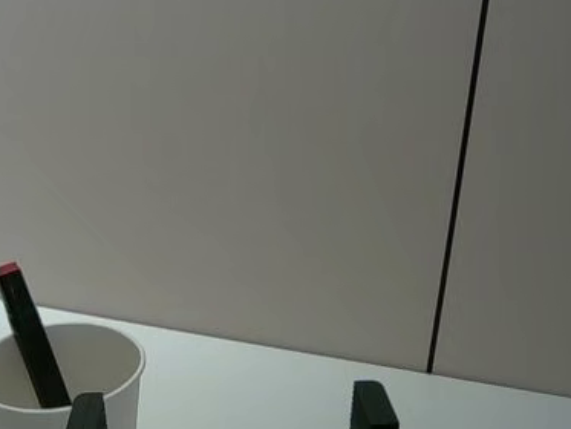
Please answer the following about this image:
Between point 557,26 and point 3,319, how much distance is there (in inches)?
20.78

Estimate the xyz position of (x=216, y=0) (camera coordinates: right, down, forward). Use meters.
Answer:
(-0.054, -0.166, 0.469)

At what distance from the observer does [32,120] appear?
532 mm

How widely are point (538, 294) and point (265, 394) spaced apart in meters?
0.231

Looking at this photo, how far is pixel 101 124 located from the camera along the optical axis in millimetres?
521

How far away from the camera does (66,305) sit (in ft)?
1.938

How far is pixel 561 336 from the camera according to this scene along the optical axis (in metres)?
0.509

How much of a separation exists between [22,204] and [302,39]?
31.1 cm

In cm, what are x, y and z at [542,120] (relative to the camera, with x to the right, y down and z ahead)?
(18.2, -6.7, 45.5)

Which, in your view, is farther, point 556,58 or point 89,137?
point 89,137

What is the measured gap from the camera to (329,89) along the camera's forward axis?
1.564ft

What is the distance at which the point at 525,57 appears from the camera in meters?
0.443

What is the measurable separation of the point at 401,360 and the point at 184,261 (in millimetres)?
213

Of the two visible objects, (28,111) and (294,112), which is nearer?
(294,112)

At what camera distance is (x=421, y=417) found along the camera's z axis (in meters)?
0.479

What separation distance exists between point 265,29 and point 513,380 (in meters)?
0.356

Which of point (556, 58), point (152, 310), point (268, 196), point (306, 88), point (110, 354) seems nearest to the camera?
point (110, 354)

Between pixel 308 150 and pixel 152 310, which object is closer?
pixel 308 150

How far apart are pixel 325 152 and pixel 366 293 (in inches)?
5.05

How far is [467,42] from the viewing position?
17.63 inches

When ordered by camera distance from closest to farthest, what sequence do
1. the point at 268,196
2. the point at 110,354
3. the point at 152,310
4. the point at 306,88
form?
the point at 110,354 → the point at 306,88 → the point at 268,196 → the point at 152,310

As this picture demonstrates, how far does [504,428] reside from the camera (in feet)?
1.552

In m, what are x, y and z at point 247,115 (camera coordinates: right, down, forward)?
(-0.032, -0.081, 0.495)
